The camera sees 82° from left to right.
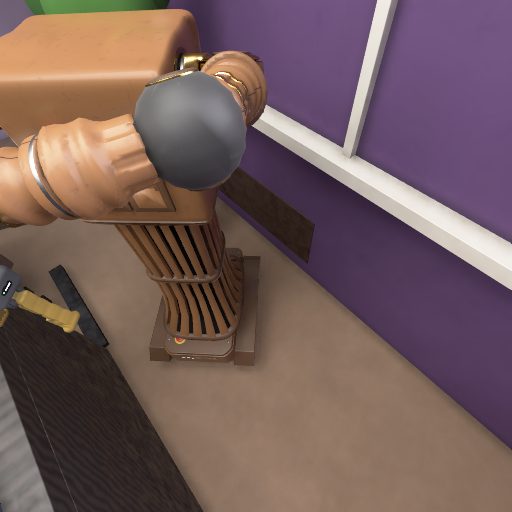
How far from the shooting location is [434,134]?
652 millimetres

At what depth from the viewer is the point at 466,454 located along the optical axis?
111.9 centimetres

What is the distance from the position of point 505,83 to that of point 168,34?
1.891 ft

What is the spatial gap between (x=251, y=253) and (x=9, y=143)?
2.289 metres

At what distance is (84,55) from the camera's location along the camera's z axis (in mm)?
442

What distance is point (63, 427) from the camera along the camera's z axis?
66.1cm

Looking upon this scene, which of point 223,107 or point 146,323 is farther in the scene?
point 146,323

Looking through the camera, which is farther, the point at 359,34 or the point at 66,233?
the point at 66,233

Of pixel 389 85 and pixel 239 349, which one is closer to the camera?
pixel 389 85

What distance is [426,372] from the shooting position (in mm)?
1253

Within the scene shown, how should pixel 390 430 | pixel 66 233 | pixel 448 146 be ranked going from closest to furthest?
1. pixel 448 146
2. pixel 390 430
3. pixel 66 233

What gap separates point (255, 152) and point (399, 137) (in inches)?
26.13

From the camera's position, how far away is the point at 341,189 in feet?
3.235

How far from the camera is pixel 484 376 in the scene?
3.254 feet

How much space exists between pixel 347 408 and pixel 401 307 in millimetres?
485

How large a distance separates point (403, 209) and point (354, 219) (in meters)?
0.277

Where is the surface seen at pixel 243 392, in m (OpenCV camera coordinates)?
(-0.055, 0.596, 1.278)

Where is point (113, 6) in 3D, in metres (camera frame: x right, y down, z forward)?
(-0.346, -0.606, 0.711)

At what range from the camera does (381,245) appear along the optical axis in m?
0.998

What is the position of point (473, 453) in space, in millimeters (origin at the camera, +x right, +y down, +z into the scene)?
(832, 755, 1119)

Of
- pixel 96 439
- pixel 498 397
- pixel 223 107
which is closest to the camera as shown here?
pixel 223 107

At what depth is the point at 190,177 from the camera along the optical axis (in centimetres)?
23.3

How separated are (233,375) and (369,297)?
27.23 inches
